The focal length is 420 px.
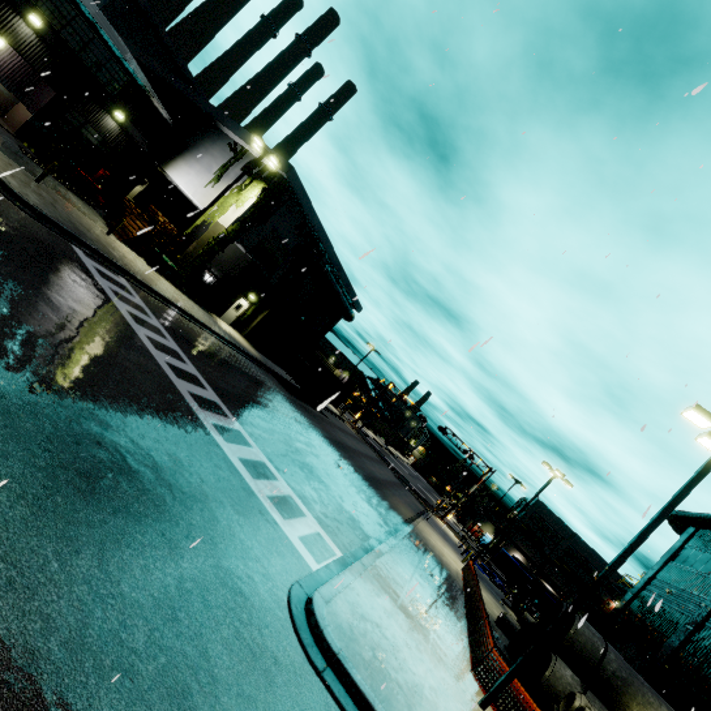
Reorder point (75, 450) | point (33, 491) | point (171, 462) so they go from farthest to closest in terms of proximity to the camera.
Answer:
point (171, 462) → point (75, 450) → point (33, 491)

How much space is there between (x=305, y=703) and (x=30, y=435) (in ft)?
18.1

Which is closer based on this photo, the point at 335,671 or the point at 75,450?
the point at 75,450

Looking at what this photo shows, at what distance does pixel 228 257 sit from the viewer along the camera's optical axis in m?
31.0

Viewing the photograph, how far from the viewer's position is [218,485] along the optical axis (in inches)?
368

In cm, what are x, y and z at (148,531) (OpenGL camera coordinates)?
(-313, -264, -615)

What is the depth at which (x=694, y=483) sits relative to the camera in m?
11.6

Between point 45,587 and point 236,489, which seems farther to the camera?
point 236,489

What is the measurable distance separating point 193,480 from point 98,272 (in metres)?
10.9

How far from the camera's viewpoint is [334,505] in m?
16.5

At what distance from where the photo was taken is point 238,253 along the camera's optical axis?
30.9 meters

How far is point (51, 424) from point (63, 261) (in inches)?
357

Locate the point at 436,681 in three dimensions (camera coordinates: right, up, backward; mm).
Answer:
(1867, -7675, -10010)

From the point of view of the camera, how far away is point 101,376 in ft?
29.0

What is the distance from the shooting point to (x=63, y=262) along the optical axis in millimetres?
12770

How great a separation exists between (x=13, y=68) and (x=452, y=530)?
190ft

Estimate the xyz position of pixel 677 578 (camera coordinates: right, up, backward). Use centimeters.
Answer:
(2081, -1447, -2825)

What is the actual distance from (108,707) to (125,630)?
0.83m

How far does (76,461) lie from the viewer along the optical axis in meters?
6.05

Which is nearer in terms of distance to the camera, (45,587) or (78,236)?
(45,587)

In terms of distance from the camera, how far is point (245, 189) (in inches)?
1047

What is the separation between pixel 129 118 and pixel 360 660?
1267 inches

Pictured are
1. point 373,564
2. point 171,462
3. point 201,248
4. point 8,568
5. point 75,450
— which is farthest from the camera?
point 201,248
